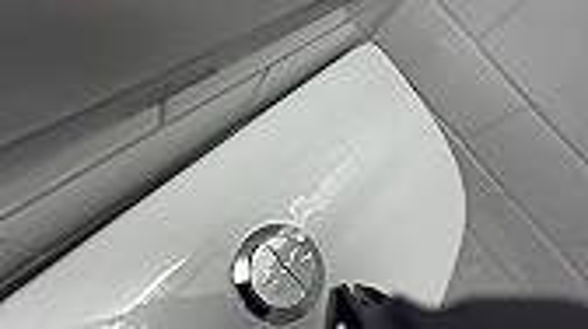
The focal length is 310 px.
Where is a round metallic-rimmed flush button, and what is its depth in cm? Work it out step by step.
Pixel: (278, 271)
Endpoints: (240, 292), (318, 253)
Size in pixels = √((318 − 240)² + (292 − 253)²) = 87 px
Physical size ≈ 5.7 cm
Distance from the camera = focal length × physical size ÷ size in pixels = 310 × 5.7 ÷ 87 = 20.3 cm
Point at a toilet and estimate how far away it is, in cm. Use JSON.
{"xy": [316, 204], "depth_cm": 22.9}
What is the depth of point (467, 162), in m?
0.365
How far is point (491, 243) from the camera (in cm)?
39.6
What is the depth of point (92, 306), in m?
0.162
